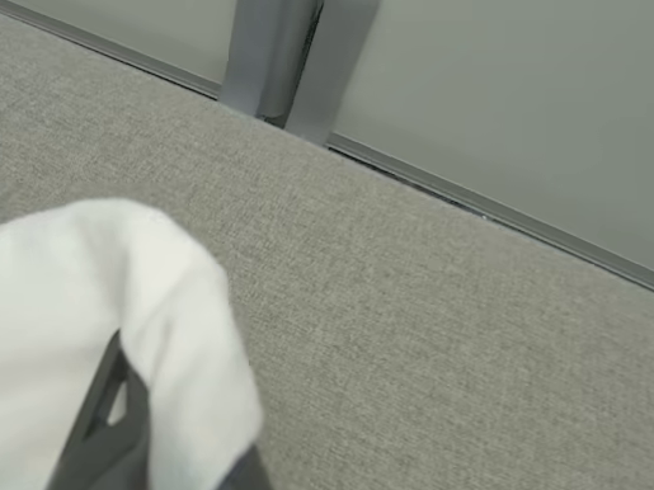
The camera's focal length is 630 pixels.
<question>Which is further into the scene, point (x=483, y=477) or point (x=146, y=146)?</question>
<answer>point (x=146, y=146)</answer>
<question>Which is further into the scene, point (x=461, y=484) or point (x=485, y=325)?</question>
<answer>point (x=485, y=325)</answer>
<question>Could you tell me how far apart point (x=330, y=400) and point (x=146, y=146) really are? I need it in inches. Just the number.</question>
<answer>4</answer>
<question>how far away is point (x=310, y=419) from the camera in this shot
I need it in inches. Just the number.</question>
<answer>7</answer>
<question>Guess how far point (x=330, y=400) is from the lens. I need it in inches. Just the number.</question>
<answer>7</answer>
